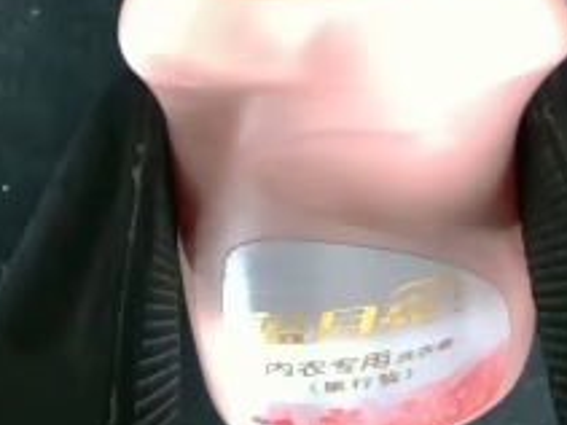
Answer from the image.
| measured depth of the spot at 466,342 | 4.7 in |
| measured depth of the bottle at 337,162 | 3.9 in |
| measured depth of the spot at 369,170 | 4.0 in |
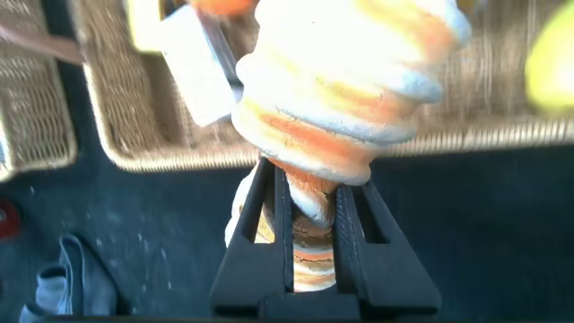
| measured depth of the roll at 349,81 | 3.0 in |
| measured depth of the spot at 163,126 | 11.2 in |
| measured depth of the spot at 104,264 | 13.7 in |
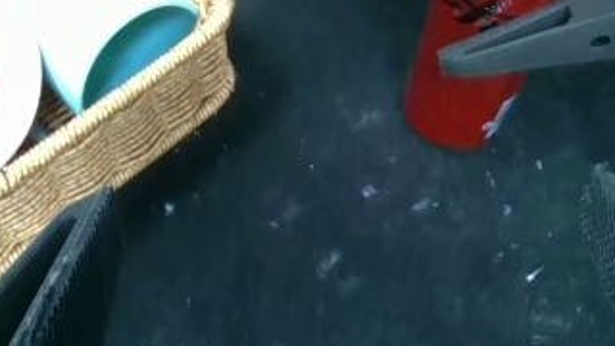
| measured depth of the can at 496,10 | 10.5 in |
| measured depth of the spot at 331,241 | 12.9 in |
| measured depth of the spot at 335,185 | 13.4 in |
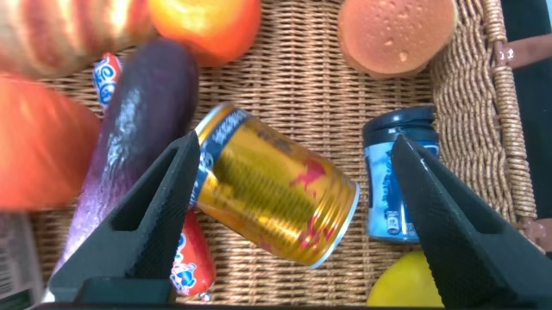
| measured depth of the spot at 47,198 | 5.8 in |
| measured depth of the yellow drink can at 272,194 | 5.6 in |
| measured depth of the spot at 110,182 | 5.6 in |
